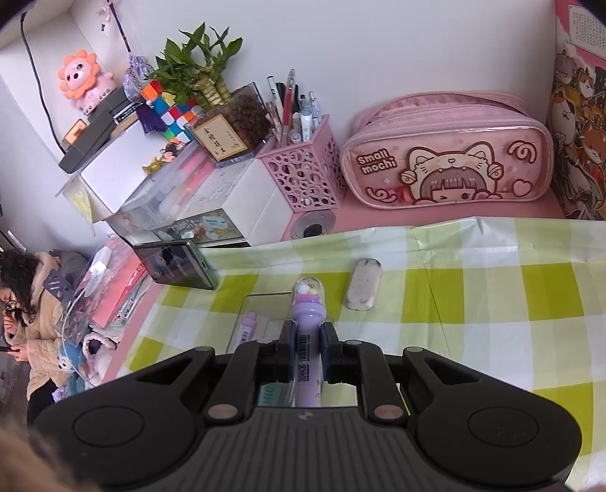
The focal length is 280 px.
Scanning this image left to right, as in English, would you reach the pink pencil case at pixel column 428, row 149 before or after the centre?
Answer:
after
If the camera had to face away from the pink pencil case at pixel column 428, row 149, which way would it rotate, left or right?
Answer:
left
